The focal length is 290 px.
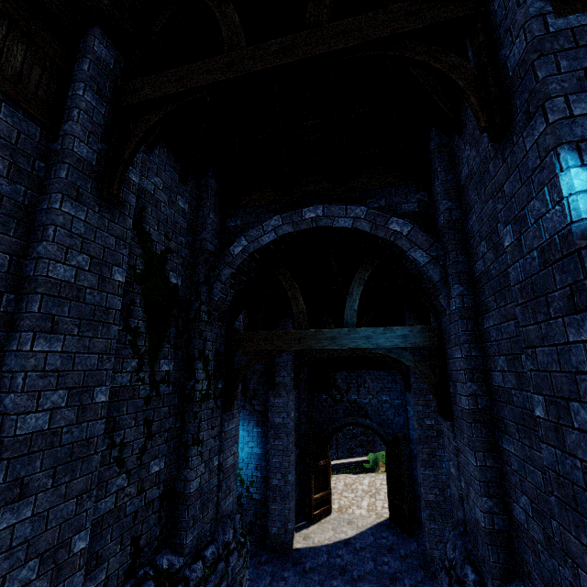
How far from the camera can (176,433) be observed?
17.0 ft

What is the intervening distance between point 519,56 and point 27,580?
20.2ft

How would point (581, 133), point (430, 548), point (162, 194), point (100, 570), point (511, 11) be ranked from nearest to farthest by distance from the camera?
point (581, 133)
point (511, 11)
point (100, 570)
point (162, 194)
point (430, 548)

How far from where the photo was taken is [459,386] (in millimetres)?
4562

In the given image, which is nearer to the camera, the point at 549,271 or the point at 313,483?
the point at 549,271

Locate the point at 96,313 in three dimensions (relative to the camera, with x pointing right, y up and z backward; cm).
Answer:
(-234, -23, -349)

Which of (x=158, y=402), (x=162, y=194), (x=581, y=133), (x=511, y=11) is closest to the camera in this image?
(x=581, y=133)

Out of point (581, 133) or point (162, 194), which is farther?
point (162, 194)

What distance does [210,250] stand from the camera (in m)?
6.14

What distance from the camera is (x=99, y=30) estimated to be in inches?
149

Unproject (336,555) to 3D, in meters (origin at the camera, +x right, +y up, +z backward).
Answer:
(1.44, -8.86, -9.93)

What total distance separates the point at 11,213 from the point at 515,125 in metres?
4.77

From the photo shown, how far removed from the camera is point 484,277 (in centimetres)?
407

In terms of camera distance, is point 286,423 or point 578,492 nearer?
point 578,492

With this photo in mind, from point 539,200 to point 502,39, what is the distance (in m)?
1.60

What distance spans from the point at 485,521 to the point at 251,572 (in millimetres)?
8591

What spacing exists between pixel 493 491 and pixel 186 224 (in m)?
6.59

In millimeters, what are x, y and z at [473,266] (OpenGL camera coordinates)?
(2742, 412, -4465)

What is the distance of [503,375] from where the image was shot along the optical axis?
145 inches

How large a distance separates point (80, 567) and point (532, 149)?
580 cm

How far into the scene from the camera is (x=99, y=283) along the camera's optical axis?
3.55 meters

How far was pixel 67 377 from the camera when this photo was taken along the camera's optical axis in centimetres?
311

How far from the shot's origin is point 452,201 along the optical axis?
497cm
